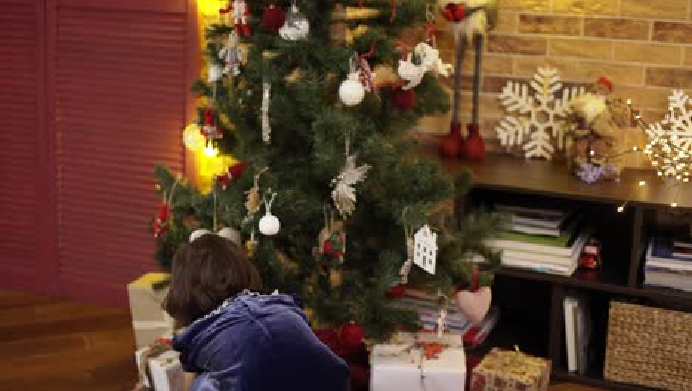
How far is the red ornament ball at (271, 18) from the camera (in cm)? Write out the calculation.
Edges: (273, 4), (273, 31)
Actual size ≈ 7.3 cm
Apparent size = 31 - 4 = 27 px
Focal length ≈ 1120 px
Distance from the camera = focal length × actual size / apparent size = 1120 × 7.3 / 27 = 302.8 cm
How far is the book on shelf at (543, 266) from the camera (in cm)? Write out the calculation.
Edges: (501, 263), (575, 269)
Actual size ≈ 24.3 cm
Apparent size = √((575 - 501)² + (269 - 263)²) = 74 px
Distance from the camera = focal length × actual size / apparent size = 1120 × 24.3 / 74 = 367.8 cm
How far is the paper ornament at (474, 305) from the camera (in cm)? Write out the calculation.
Edges: (478, 288), (478, 323)
Actual size ≈ 10.2 cm
Apparent size = 323 - 288 = 35 px
Distance from the camera = focal length × actual size / apparent size = 1120 × 10.2 / 35 = 326.4 cm
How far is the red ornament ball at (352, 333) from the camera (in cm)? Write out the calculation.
Edges: (352, 321), (352, 349)
Actual size ≈ 7.6 cm
Apparent size = 349 - 321 = 28 px
Distance from the camera = focal length × actual size / apparent size = 1120 × 7.6 / 28 = 304.0 cm
